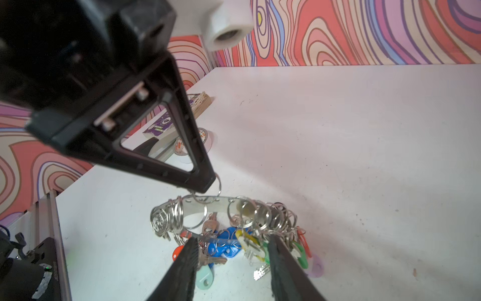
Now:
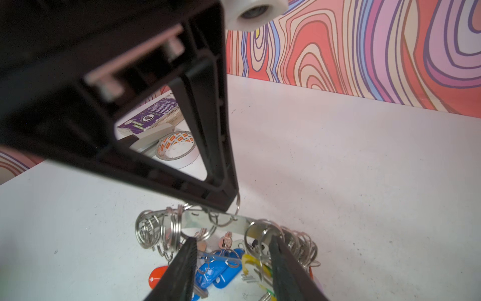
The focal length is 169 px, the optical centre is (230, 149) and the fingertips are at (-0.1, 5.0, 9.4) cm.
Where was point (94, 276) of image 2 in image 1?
[134, 252]
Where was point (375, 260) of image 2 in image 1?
[378, 228]
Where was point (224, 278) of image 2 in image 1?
[233, 249]
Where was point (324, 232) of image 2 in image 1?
[327, 206]
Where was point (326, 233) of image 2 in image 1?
[329, 207]
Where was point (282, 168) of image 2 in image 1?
[287, 150]
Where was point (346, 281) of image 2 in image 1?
[346, 249]
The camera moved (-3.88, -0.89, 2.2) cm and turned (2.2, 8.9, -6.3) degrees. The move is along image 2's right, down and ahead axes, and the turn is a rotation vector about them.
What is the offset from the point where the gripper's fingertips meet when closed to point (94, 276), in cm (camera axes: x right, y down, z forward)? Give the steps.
Same point in image 1: (134, 252)
Lens distortion: small, but non-square pixels can throw off triangulation
Estimated depth: about 22.2 cm
Right of the camera: about -18.0 cm
Down from the camera: about 15.7 cm
From the fingertips = (right, down, depth) - fingertips = (-18.0, 15.7, 22.2) - (-0.1, 5.0, 9.4) = (-17.9, 10.7, 12.8) cm
Between the fingers? no
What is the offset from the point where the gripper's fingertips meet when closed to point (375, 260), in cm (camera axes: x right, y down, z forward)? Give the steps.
Same point in image 1: (378, 228)
Lens distortion: small
With the camera's turn undone = (378, 228) rotated by (-2.2, -8.9, 6.3) degrees = (331, 240)
Shift in x = 331 - 375 = -44 px
Pixels from centre = 331 - 230 = 101 px
Depth = (focal length * move right - pixels from centre * move ahead) / shift = (169 * (-3.88) - 101 * 2.2) / (-44) = (-655.72 - 222.2) / (-44) = -877.92 / (-44) = 20.0 cm
Right of the camera: about 17.3 cm
Down from the camera: about 12.3 cm
From the fingertips = (right, down, depth) - fingertips = (17.3, 12.3, 20.0) - (-0.1, 5.0, 9.4) = (17.4, 7.3, 10.6) cm
Between the fingers? no
